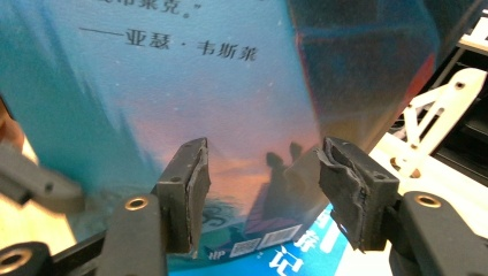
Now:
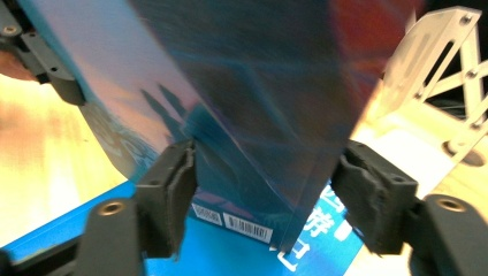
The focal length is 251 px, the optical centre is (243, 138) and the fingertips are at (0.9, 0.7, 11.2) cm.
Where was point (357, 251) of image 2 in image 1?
[339, 260]
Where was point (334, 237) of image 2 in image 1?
[321, 250]
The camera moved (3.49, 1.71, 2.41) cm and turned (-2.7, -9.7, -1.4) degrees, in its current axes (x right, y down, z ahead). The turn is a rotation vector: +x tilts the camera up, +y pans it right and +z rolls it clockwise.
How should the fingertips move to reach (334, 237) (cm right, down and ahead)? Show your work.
Same point in image 1: (321, 250)
Lens distortion: small
Without the rotation = (321, 250) rotated by (2.7, 9.7, 1.4) degrees = (366, 246)
Parallax in x = 366 - 334 = 32 px
Pixels from centre = 366 - 243 = 123 px
Depth = (focal length · move right - pixels from centre · move ahead) / parallax = (251 · 3.49 - 123 · 2.41) / 32 = (875.99 - 296.43) / 32 = 579.56 / 32 = 18.1 cm
Right of the camera = (x - centre x) · depth / focal length = (334 - 243) · 18.1 / 251 = 6.6 cm
Down from the camera = (y - centre y) · depth / focal length = (237 - 138) · 18.1 / 251 = 7.1 cm
From the fingertips = (right, down, depth) - fingertips = (6.6, 7.1, 18.1) - (0.9, 0.7, 11.2) = (5.7, 6.4, 6.9) cm
Is that point where the fingertips would close? no
